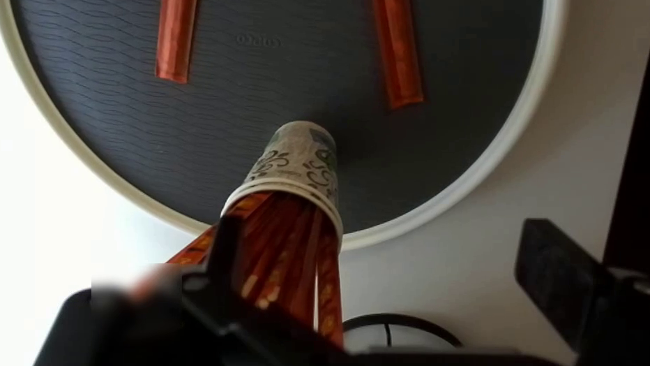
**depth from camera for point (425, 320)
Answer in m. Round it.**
Somewhere near 0.60m.

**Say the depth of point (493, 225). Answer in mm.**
Close to 507mm.

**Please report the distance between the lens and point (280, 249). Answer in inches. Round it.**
I'd estimate 12in.

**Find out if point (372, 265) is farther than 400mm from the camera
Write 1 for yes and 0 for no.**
1

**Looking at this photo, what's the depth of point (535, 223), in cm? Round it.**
Its depth is about 15cm.

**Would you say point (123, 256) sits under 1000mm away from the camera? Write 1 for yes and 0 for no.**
1

